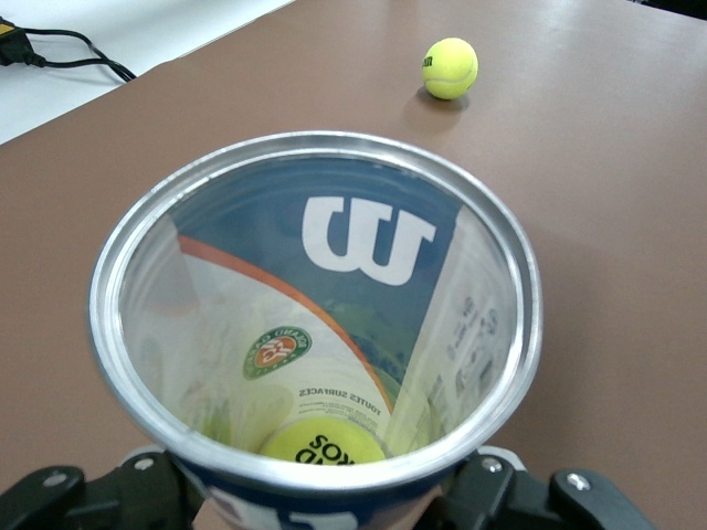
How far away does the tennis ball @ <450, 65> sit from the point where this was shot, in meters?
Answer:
Approx. 0.482 m.
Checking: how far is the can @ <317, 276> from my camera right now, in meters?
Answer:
Approx. 0.167 m.
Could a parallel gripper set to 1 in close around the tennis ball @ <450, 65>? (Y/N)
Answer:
N.
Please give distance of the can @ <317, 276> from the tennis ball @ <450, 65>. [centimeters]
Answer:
Approx. 41.1 cm.
